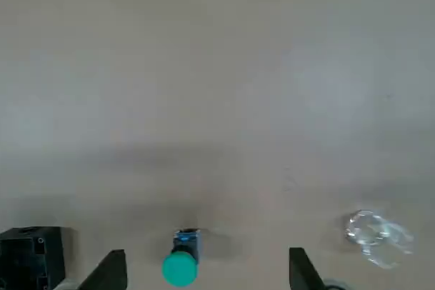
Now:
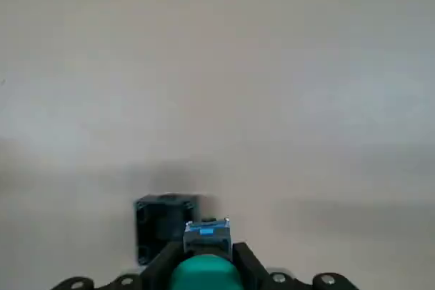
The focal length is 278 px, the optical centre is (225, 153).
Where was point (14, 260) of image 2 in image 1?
out of view
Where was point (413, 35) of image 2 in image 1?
[233, 86]
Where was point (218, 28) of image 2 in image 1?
[64, 77]
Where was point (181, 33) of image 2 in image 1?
[29, 82]
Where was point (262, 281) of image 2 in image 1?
on the gripper
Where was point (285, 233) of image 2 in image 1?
[133, 261]
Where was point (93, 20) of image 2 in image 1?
out of view
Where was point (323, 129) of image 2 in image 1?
[161, 170]
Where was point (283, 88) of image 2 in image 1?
[124, 133]
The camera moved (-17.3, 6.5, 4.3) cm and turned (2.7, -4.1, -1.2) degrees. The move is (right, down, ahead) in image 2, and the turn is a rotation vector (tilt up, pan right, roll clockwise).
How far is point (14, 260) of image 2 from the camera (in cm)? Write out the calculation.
Same point in image 1: out of view, so can't triangulate
Estimated depth: about 37.5 cm
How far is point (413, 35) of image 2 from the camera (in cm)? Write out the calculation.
Same point in image 1: (233, 86)
Lens distortion: small
With the camera's turn undone = (233, 86) rotated by (-2.7, 4.1, 1.2) degrees = (254, 100)
Disparity in x = 254 - 413 = -159 px
Pixels from centre = 254 - 225 = 29 px
Depth = (focal length * move right - pixels from centre * move ahead) / disparity = (278 * (-17.3) - 29 * 4.3) / (-159) = (-4809.4 - 124.7) / (-159) = -4934.1 / (-159) = 31.0 cm
